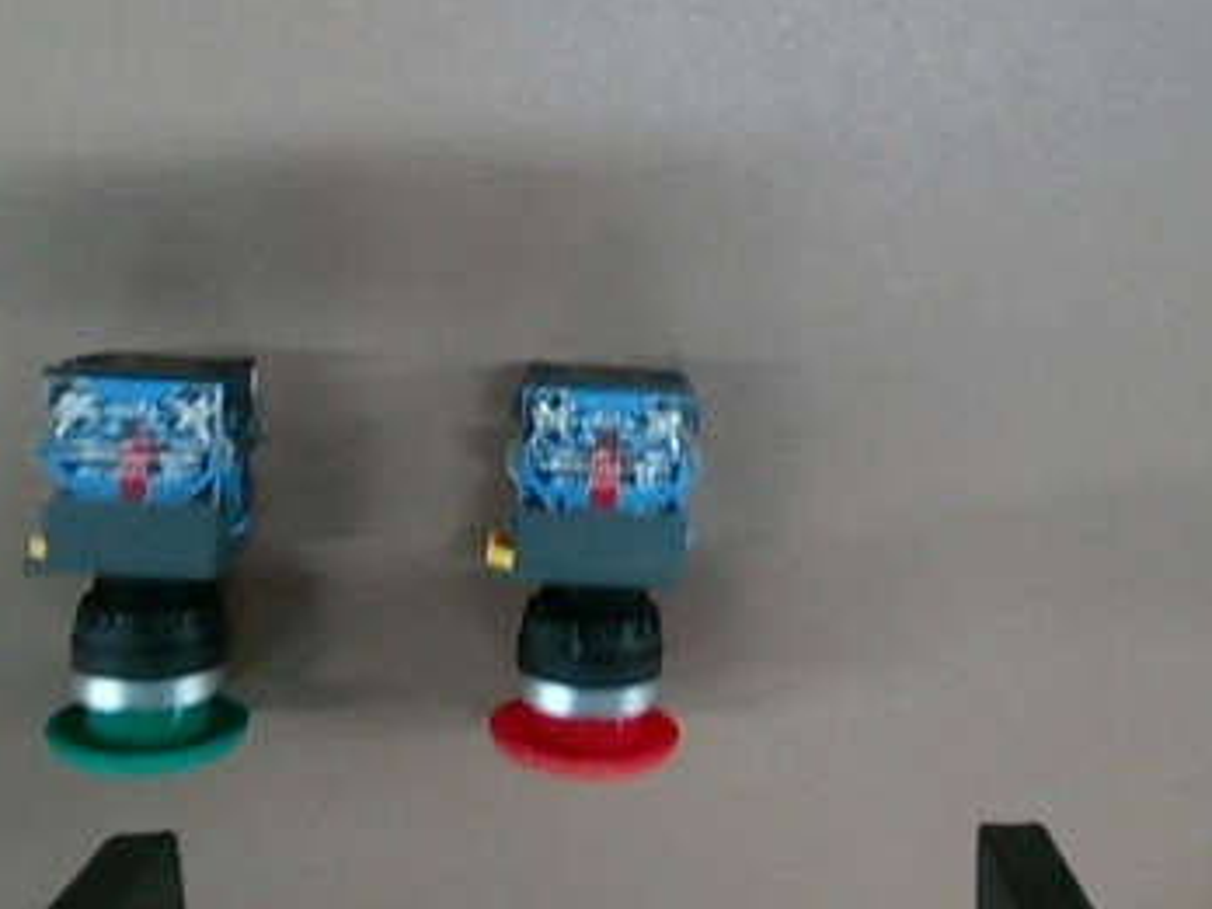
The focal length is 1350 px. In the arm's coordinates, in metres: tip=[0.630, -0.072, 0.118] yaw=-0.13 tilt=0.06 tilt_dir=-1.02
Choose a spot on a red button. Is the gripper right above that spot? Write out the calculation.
Red button: pixel (593, 552)
Where the gripper would land: (589, 595)
Error right in the picture ≈ 0.002 m
Error up in the picture ≈ 0.008 m
Picture right, in the arm's axes = (cos(yaw), sin(yaw)) = (cos(-0.13), sin(-0.13)) = (0.992, -0.130)
Picture up, in the arm's axes = (-sin(yaw), cos(yaw)) = (0.130, 0.992)
Move = error right × picture right + error up × picture up = 0.002 × (0.992, -0.130) + 0.008 × (0.130, 0.992) = (0.003, 0.008) m
New position = tip + move = (0.630, -0.072) + (0.003, 0.008) = (0.633, -0.064) m
Length of the move = √(0.003² + 0.008²) = 0.009 m
Lined up (within 0.02 m)? 0.009 < 0.02, so yes
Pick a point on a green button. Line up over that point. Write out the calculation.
Green button: pixel (151, 565)
Where the gripper would land: (589, 595)
Error right in the picture ≈ -0.082 m
Error up in the picture ≈ 0.007 m
Picture right, in the arm's axes = (cos(yaw), sin(yaw)) = (cos(-0.13), sin(-0.13)) = (0.992, -0.130)
Picture up, in the arm's axes = (-sin(yaw), cos(yaw)) = (0.130, 0.992)
Move = error right × picture right + error up × picture up = -0.082 × (0.992, -0.130) + 0.007 × (0.130, 0.992) = (-0.080, 0.018) m
New position = tip + move = (0.630, -0.072) + (-0.080, 0.018) = (0.550, -0.054) m
Length of the move = √((-0.080)² + 0.018²) = 0.082 m
Already lined up (within 0.02 m)? 0.082 ≥ 0.02, so no
